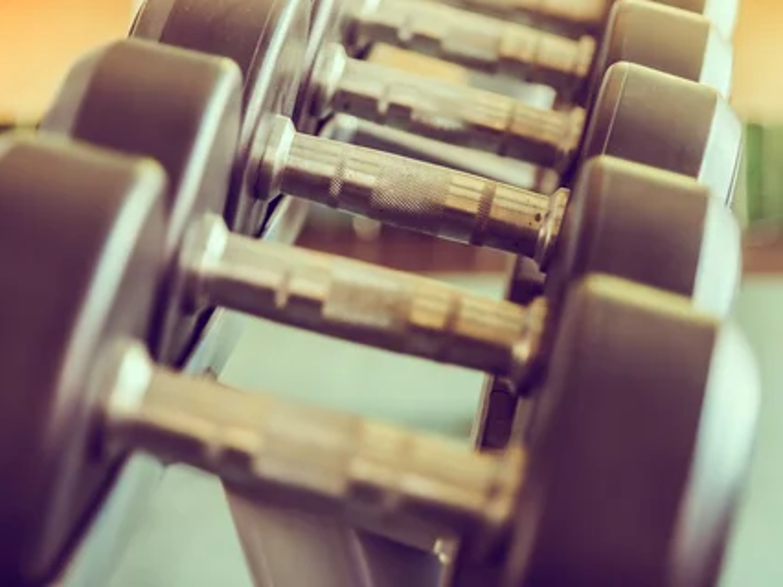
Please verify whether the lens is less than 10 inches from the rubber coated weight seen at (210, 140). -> No
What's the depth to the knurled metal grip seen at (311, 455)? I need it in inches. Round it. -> Around 23 inches
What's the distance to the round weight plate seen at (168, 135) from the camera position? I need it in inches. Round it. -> Around 23 inches
